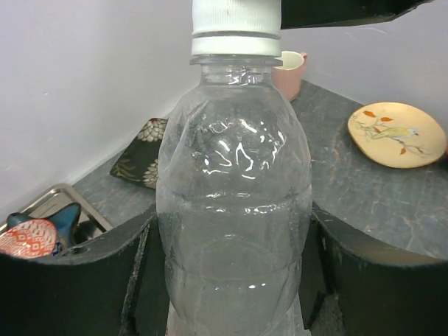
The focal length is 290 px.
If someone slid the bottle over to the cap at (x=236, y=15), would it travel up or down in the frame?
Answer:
up
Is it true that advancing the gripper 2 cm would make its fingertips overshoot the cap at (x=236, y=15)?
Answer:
yep
